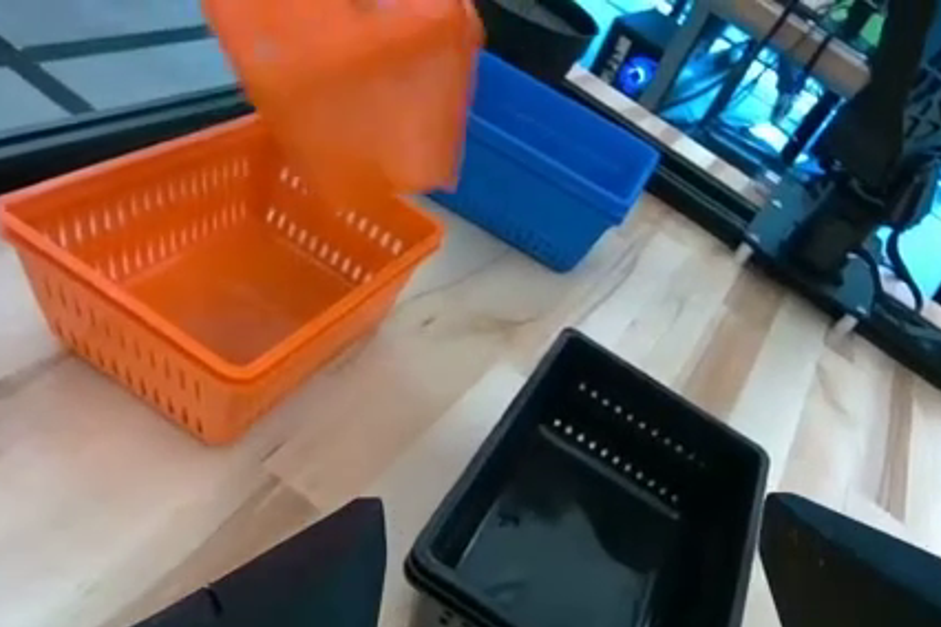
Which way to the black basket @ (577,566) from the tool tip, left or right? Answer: Easy: right.
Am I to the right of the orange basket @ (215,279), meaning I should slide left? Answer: Yes.
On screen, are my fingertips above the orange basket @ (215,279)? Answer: No.
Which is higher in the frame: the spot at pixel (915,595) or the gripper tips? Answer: The gripper tips are higher in the frame.
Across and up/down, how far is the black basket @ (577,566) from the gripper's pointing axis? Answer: You'd move 0.020 metres right and 0.120 metres down.
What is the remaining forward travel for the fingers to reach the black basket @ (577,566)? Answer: I'd say 0.177 metres.
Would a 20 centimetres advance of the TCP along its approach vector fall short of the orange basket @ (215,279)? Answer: Yes.
